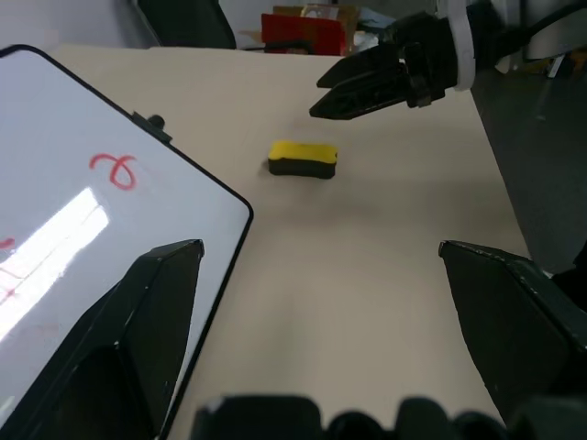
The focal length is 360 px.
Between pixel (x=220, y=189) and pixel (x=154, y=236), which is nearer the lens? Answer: pixel (x=154, y=236)
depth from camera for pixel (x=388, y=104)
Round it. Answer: roughly 27 cm
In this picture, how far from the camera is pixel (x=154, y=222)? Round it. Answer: roughly 23 cm
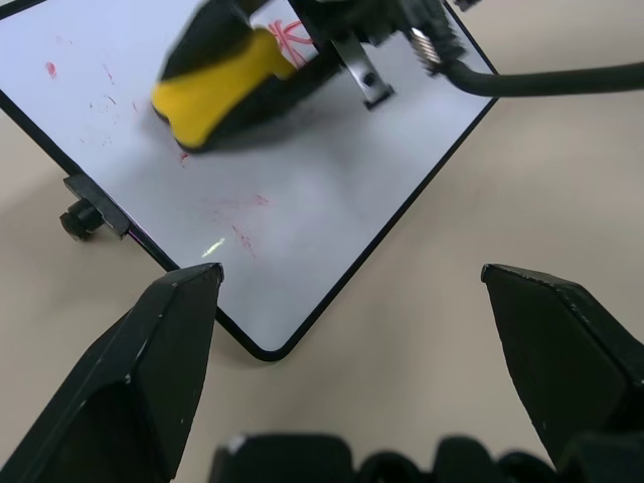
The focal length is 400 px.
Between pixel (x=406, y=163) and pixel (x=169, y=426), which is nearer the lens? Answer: pixel (x=169, y=426)
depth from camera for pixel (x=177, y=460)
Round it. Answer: roughly 7 cm
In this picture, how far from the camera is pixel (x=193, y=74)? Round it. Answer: roughly 18 cm
